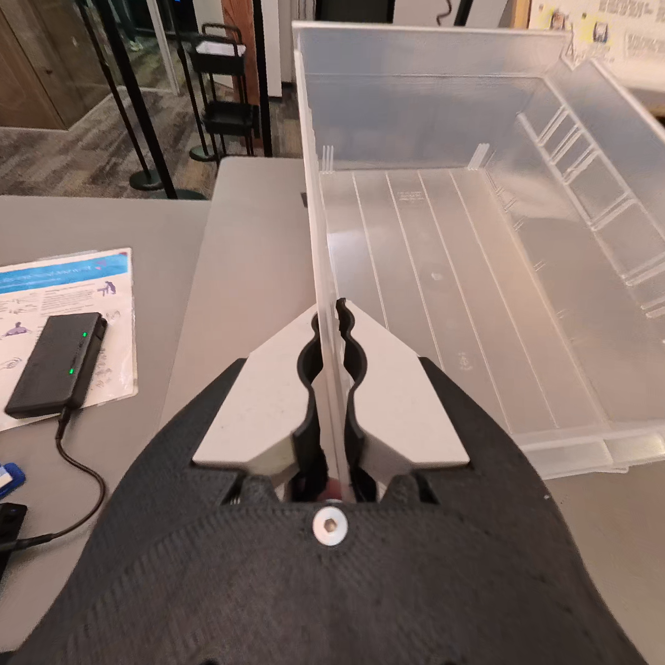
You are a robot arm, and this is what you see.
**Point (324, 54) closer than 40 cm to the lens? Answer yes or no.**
yes

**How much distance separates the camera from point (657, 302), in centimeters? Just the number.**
16.7

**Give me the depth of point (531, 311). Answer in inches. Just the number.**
9.0

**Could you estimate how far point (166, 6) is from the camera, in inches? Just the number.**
127.8

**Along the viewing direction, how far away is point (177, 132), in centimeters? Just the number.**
243.0

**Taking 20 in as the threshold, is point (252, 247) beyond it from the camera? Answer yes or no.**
no

